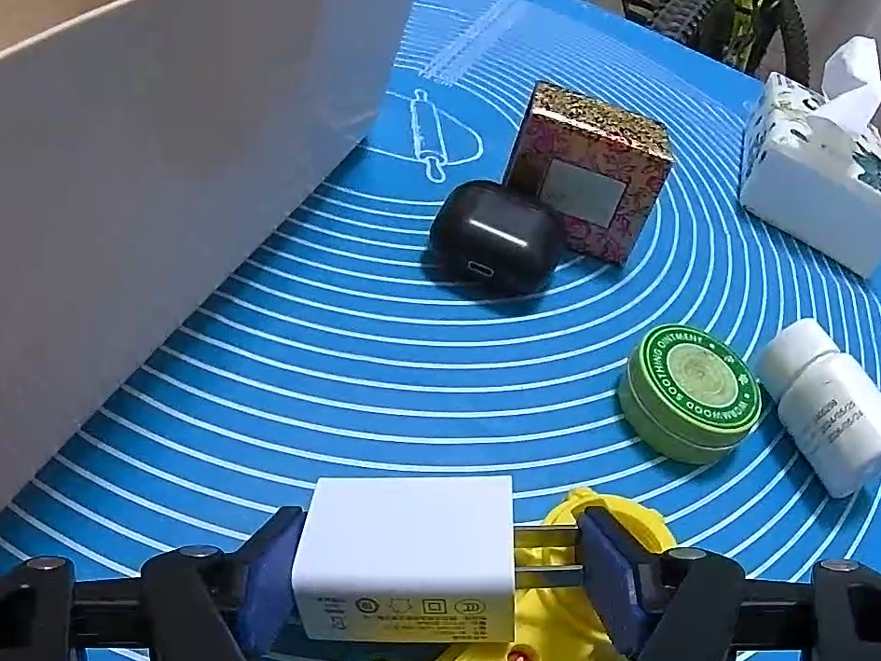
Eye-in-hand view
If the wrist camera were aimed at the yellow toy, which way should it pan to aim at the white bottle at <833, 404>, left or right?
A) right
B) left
A)
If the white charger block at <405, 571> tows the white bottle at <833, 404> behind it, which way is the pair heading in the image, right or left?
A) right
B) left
B)
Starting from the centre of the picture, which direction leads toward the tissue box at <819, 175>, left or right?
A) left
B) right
B)
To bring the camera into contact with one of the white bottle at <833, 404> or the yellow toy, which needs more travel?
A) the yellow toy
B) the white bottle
B)
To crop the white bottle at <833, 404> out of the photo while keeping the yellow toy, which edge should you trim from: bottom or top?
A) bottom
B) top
B)
